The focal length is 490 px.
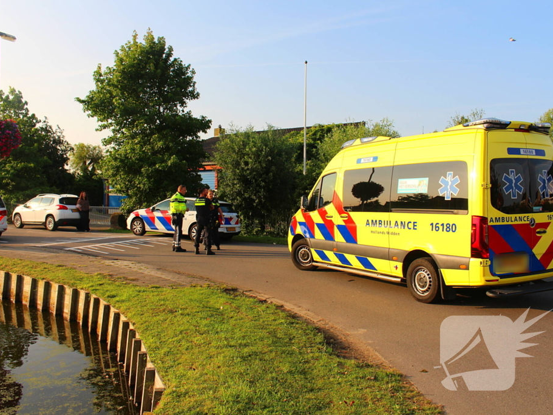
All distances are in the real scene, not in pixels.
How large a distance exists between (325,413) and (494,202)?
4.37m

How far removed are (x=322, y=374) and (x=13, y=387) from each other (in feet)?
12.3

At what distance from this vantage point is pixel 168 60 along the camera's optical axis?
22.9m

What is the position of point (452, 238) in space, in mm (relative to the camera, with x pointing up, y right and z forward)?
(-437, 2487, 6910)

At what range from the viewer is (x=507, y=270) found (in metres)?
6.81

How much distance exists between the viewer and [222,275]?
997 cm

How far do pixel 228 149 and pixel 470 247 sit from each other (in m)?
13.9

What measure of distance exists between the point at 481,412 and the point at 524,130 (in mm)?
4714

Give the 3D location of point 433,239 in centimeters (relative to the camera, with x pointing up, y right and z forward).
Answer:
(-46, 231, 718)

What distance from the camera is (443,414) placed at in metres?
3.75

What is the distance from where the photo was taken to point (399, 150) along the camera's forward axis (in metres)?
7.98

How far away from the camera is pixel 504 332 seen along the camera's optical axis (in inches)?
236

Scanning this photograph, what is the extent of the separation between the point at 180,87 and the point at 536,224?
18.7 meters

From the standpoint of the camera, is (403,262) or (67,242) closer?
(403,262)

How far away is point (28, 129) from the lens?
28.8 metres

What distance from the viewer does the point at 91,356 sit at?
6.54 m

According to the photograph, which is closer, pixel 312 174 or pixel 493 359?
pixel 493 359

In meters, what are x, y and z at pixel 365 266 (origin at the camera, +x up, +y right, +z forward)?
(-1.03, 1.56, 8.54)

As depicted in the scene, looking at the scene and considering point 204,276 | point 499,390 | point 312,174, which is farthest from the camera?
point 312,174

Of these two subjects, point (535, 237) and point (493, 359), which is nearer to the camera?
point (493, 359)

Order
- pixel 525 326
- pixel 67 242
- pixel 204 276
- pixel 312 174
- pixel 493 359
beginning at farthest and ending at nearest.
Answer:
pixel 312 174 → pixel 67 242 → pixel 204 276 → pixel 525 326 → pixel 493 359

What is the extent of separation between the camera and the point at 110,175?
22.2 meters

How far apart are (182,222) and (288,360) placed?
10.5 metres
